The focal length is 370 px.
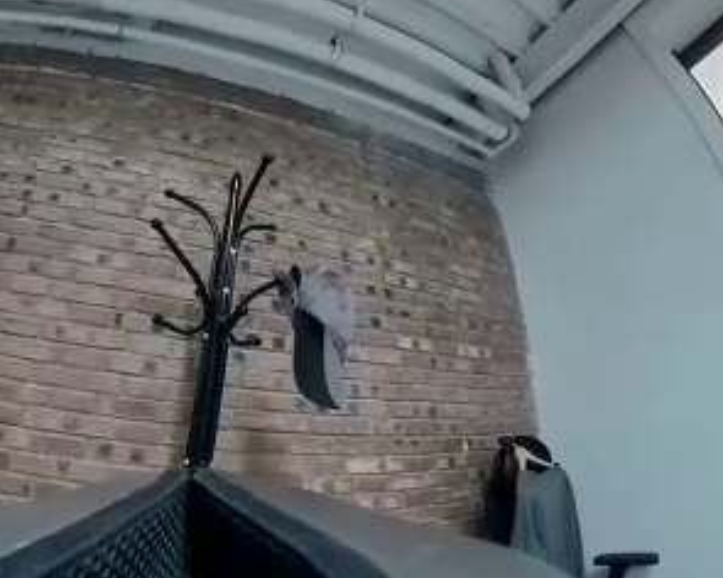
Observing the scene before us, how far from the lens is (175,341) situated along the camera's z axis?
2.992ft

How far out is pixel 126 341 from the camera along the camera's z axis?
82.7cm

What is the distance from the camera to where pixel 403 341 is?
1.409 metres

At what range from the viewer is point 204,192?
112.5 centimetres

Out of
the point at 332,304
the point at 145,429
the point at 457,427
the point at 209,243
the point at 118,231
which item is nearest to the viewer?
the point at 332,304

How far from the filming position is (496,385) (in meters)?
1.652

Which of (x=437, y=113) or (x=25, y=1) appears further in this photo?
(x=437, y=113)

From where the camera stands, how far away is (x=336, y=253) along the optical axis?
1.362 m

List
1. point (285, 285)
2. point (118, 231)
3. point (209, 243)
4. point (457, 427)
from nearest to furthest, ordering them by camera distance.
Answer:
1. point (285, 285)
2. point (118, 231)
3. point (209, 243)
4. point (457, 427)

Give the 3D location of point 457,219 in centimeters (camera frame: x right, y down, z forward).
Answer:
(46.6, -32.7, 188.7)

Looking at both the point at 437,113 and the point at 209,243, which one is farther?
the point at 437,113

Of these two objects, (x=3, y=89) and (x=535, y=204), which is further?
(x=535, y=204)

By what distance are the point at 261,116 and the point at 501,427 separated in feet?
5.269

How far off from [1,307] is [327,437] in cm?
101.5

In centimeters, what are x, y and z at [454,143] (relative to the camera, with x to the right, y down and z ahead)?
(55.2, -79.3, 213.2)

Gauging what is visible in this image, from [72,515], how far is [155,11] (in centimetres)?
150.6

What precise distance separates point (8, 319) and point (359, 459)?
1.110m

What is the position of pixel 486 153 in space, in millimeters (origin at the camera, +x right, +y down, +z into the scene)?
(690, -697, 2032)

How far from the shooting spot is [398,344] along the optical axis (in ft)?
4.566

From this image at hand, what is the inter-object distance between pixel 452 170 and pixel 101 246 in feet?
5.800

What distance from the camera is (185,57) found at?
1.254m

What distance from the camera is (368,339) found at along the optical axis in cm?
131.8

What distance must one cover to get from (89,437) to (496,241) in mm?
1979
